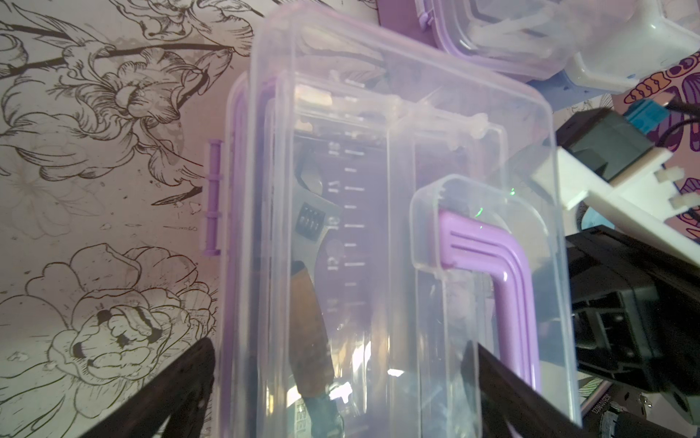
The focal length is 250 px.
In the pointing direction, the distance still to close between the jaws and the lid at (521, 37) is 6 inches.
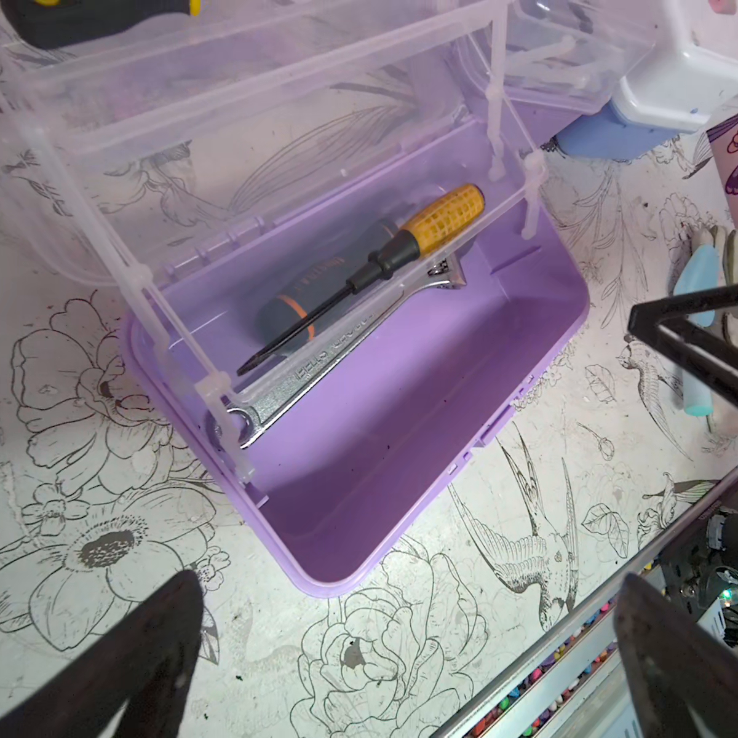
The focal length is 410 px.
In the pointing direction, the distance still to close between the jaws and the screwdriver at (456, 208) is 7 inches.
